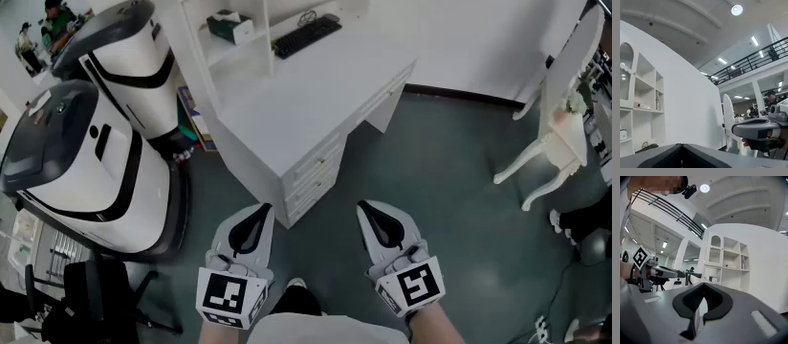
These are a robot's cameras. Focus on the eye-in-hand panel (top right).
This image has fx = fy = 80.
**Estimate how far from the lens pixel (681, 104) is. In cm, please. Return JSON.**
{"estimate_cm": 153.3}

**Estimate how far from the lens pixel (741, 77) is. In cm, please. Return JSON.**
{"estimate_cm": 437.5}

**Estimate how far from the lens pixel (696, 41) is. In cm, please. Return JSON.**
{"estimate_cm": 531.5}

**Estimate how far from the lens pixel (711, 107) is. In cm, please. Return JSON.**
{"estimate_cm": 229.9}

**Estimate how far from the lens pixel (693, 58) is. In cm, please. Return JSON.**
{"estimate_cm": 649.6}

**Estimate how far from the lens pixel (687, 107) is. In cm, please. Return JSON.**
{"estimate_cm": 163.0}

